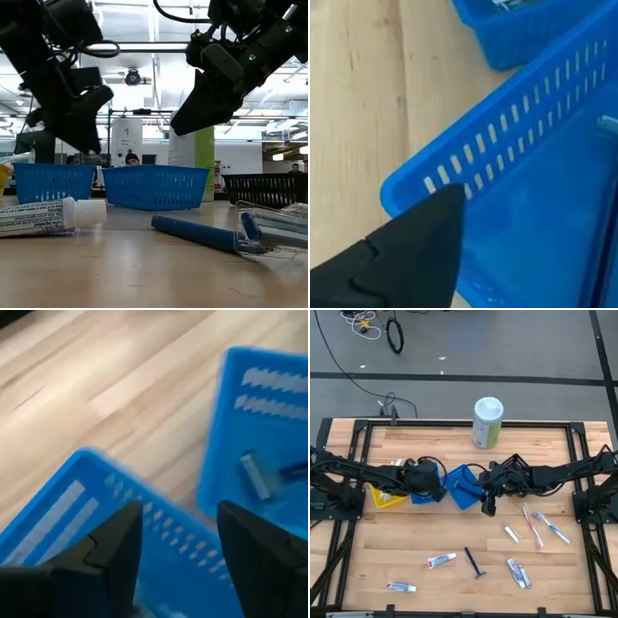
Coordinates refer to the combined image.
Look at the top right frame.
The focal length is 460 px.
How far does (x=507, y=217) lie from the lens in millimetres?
222

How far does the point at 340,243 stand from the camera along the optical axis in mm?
228

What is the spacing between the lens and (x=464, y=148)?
19.8 centimetres

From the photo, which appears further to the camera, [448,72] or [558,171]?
[448,72]

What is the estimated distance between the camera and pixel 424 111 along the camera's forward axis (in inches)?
10.07

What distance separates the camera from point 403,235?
0.08 meters

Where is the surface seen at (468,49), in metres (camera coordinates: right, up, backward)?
(0.003, 0.063, -0.272)

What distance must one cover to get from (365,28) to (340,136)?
7.7 cm

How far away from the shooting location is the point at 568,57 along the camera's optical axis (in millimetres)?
204

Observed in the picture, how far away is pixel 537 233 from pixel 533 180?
27mm

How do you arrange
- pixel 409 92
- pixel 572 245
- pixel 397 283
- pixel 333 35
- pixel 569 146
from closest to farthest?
pixel 397 283
pixel 572 245
pixel 569 146
pixel 409 92
pixel 333 35

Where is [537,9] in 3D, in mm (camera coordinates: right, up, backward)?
(35, 69, -211)

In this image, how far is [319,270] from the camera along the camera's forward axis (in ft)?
0.23

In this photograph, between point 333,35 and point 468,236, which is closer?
point 468,236

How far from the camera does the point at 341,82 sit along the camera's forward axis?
271mm

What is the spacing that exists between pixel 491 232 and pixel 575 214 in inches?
1.61

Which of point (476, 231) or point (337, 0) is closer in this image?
point (476, 231)

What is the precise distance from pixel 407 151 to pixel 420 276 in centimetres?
17.3

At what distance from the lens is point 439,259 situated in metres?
0.09

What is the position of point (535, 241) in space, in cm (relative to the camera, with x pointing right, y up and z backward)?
(3.4, -4.1, -21.5)

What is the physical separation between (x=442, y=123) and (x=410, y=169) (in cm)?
7.6

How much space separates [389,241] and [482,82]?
0.633ft

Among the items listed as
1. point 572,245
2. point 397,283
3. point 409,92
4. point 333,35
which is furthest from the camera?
point 333,35
